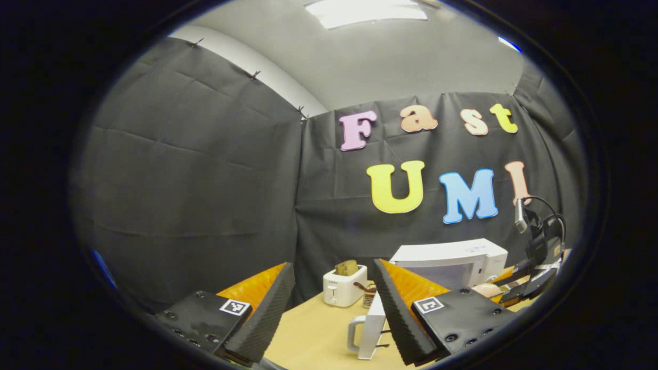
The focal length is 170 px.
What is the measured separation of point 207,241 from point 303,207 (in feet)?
2.282

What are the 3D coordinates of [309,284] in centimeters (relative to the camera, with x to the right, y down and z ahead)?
(-13.7, 78.5, 99.1)

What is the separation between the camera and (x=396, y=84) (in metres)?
2.107

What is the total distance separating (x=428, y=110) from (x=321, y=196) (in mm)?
1075

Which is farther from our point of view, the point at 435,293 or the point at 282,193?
the point at 282,193

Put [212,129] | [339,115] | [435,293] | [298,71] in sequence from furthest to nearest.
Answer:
[298,71]
[339,115]
[212,129]
[435,293]

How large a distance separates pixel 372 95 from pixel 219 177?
2812 mm

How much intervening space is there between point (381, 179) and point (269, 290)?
0.979 m

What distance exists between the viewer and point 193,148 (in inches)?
23.26

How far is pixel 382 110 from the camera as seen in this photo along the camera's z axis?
1.197m

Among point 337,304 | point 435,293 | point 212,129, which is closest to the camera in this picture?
point 435,293

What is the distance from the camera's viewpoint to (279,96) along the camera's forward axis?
4.133ft

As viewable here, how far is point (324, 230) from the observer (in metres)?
1.037

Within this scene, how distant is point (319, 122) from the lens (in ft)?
4.670

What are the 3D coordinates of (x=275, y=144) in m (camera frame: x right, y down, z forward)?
(-0.373, -0.326, 1.119)

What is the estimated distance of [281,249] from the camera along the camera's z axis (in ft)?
3.076

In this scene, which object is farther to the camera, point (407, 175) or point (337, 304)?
point (407, 175)

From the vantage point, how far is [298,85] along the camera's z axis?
247.9 cm

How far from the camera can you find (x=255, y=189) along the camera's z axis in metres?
0.896

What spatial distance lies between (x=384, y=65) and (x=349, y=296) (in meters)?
2.961

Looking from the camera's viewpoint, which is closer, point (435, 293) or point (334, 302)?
point (435, 293)

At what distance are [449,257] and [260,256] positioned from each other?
887 millimetres

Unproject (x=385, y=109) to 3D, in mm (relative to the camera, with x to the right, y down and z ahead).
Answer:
(454, -696, 1186)
